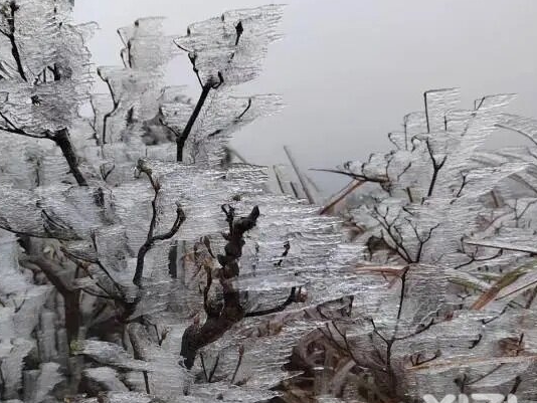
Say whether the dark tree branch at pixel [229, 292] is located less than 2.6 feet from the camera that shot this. nope
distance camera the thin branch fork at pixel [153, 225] roughly 4.3 feet
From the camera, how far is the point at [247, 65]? roughly 4.5 feet
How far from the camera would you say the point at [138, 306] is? roughly 4.5 feet
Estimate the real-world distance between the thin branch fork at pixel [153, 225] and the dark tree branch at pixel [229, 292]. roughly 0.5 feet
